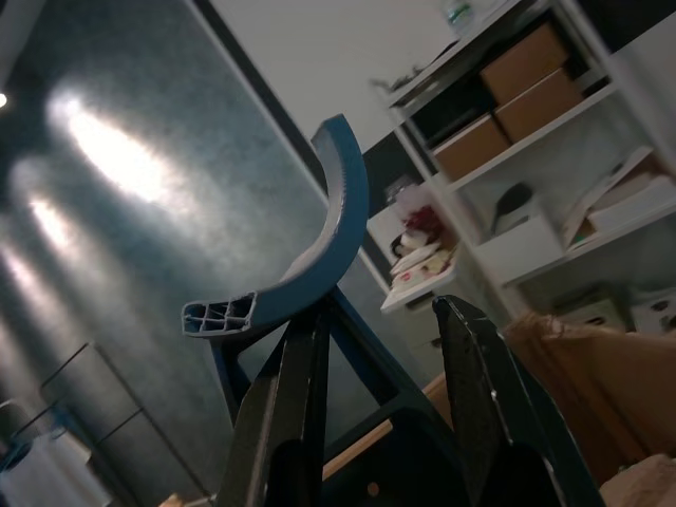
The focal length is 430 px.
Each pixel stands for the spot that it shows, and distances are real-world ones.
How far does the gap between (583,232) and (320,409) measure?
1465mm

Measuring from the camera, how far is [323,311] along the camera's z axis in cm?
9.8

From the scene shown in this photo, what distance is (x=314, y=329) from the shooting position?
0.088 meters

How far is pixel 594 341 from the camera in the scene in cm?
33.9

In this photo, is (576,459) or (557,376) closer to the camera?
(576,459)

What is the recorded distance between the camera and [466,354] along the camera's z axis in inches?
3.34

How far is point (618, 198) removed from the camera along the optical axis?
1256 millimetres

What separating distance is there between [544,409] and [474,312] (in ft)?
0.121

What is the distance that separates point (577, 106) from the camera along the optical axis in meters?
1.127

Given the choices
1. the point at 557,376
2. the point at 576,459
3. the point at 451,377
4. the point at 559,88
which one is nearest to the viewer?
the point at 576,459

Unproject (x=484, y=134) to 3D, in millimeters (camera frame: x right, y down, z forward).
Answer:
(407, -337, 1224)

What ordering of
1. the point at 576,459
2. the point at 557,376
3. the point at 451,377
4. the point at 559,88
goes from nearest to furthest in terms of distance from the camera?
the point at 576,459 < the point at 451,377 < the point at 557,376 < the point at 559,88

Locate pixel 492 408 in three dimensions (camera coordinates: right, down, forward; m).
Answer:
(0.024, 0.025, 0.069)

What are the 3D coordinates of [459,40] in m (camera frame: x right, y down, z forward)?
(0.336, -0.603, 1.215)

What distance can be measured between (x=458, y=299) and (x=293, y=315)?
1.80 inches

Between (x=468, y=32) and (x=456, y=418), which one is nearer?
(x=456, y=418)

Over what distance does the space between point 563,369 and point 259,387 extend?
37.9 centimetres

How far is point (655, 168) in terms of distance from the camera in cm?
121.1

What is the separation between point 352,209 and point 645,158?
1419mm

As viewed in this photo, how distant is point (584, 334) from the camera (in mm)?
347

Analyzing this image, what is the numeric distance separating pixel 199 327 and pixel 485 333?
0.207 feet

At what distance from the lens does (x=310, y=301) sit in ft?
0.313

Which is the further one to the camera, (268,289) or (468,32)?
(468,32)
